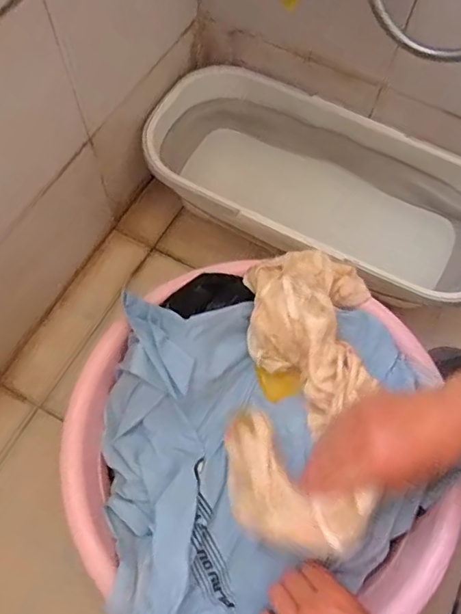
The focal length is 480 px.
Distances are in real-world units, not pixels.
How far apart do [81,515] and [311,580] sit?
0.747 ft

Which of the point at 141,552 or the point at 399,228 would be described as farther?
the point at 399,228

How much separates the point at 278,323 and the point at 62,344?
0.361m

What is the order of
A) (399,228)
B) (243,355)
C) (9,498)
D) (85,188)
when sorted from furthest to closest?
(399,228), (85,188), (9,498), (243,355)

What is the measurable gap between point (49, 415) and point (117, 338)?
0.588 feet

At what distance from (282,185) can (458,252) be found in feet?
1.036

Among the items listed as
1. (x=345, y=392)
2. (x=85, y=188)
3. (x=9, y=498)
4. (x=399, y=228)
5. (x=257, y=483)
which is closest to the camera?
(x=257, y=483)

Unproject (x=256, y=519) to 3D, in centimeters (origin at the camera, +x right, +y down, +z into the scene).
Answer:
(2.4, 19.0, 42.6)

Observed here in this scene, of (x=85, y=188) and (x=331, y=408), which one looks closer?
(x=331, y=408)

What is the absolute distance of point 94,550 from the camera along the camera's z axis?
455mm

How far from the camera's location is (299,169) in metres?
0.831

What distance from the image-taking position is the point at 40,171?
644 mm

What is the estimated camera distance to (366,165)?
78.2 cm

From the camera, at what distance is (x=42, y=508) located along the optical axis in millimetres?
642

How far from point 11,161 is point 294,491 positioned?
1.745 ft

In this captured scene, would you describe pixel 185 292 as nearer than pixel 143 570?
No

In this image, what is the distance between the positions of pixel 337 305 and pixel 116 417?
0.939 ft

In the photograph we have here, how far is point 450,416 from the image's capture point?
0.383 m

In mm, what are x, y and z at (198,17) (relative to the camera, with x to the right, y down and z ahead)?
(-48, -436, 717)

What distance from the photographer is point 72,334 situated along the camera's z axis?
711 mm

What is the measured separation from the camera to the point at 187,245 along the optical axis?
31.50 inches

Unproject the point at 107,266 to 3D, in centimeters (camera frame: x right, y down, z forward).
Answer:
(-19.3, -6.4, 74.6)

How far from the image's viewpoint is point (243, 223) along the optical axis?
0.653m
